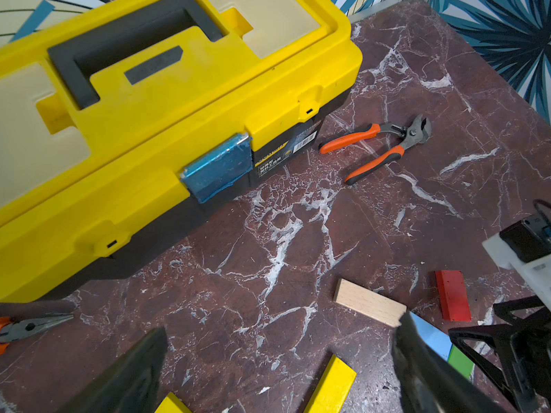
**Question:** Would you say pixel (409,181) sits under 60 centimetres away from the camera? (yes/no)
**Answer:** Yes.

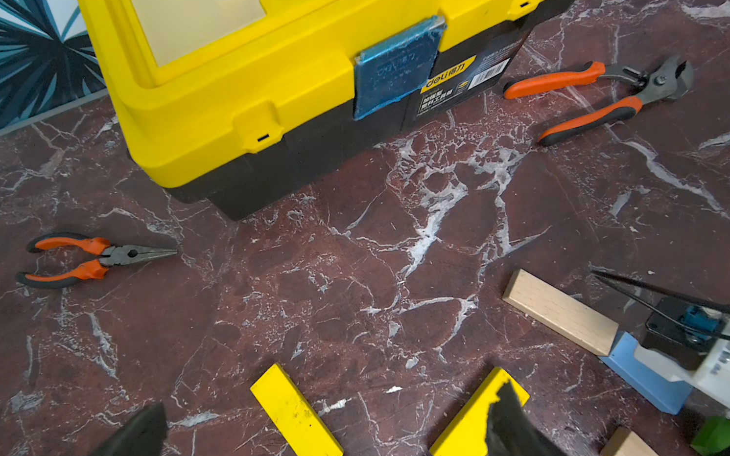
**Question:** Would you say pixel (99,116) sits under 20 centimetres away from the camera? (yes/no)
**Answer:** No.

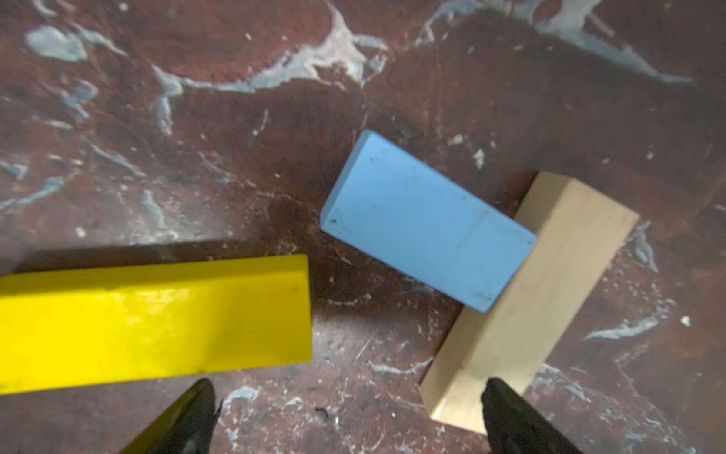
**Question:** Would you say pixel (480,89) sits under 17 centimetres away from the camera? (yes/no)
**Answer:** Yes.

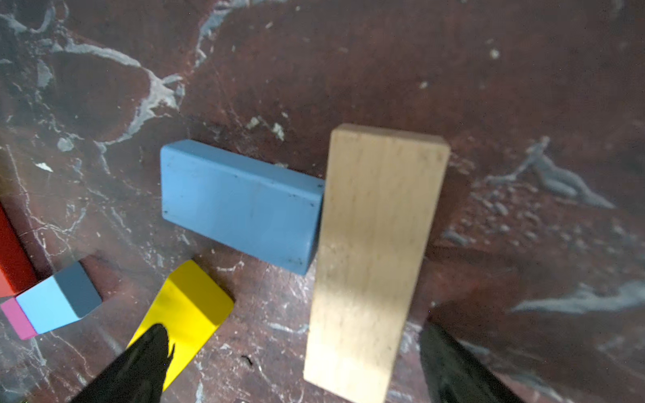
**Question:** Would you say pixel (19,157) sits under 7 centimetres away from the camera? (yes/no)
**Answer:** No.

